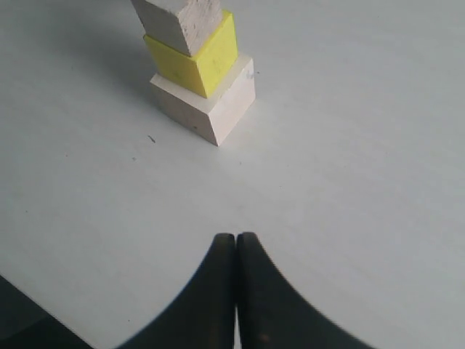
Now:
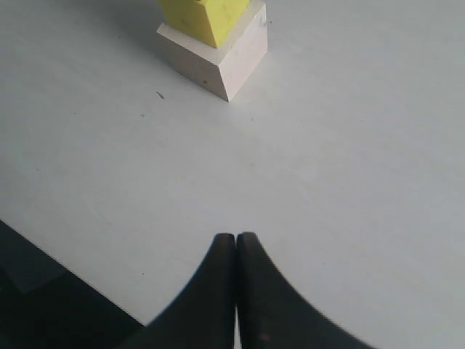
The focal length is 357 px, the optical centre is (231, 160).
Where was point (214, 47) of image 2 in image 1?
[204, 97]
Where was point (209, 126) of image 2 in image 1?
[199, 169]
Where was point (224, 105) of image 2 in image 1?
[214, 149]
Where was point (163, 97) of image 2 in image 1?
[154, 141]
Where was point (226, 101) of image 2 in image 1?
[215, 145]
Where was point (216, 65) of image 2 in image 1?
[206, 114]
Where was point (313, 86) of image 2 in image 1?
[298, 133]
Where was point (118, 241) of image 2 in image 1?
[104, 285]
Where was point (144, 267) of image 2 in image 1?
[130, 314]
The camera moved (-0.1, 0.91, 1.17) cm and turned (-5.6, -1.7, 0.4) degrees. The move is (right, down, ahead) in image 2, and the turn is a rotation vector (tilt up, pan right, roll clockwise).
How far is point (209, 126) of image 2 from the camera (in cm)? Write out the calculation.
Match in image 1: (199, 169)
Lens distortion: small
Corrected for the turn = (199, 169) rotated by (5.6, 1.7, -0.4) degrees = (210, 134)
Parallax in y = 134 − 126 = 8 px, too small to triangulate
Estimated depth ≈ 40.8 cm
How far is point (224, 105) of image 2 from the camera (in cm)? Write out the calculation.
Match in image 1: (214, 149)
Lens distortion: small
Corrected for the turn = (214, 149) rotated by (5.6, 1.7, -0.4) degrees = (224, 114)
Parallax in y = 114 − 105 = 9 px, too small to triangulate
Estimated depth ≈ 41.3 cm
